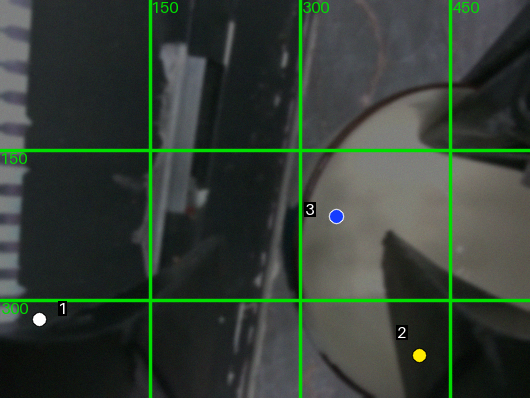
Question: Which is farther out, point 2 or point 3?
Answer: Point 3

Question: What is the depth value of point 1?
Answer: Approx. 6.8 in

